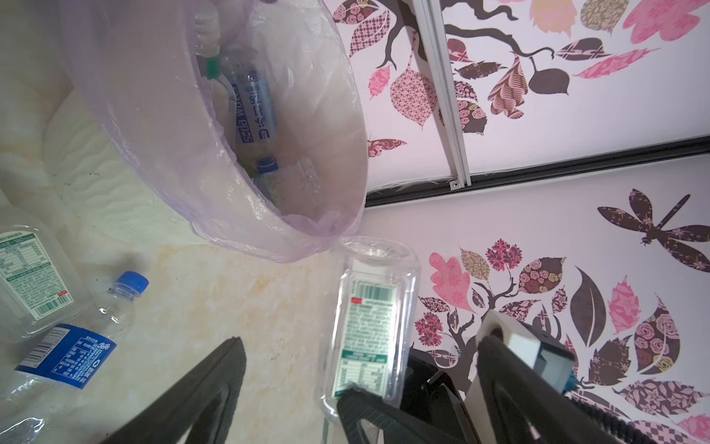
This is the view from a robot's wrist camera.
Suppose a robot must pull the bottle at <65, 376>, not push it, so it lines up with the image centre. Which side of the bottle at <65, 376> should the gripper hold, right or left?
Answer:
Right
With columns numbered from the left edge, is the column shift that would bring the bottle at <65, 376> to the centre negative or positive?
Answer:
Positive
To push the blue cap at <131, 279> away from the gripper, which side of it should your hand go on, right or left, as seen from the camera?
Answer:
Right
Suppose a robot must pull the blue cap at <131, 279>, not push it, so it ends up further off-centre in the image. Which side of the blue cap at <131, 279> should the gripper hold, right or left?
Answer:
Left
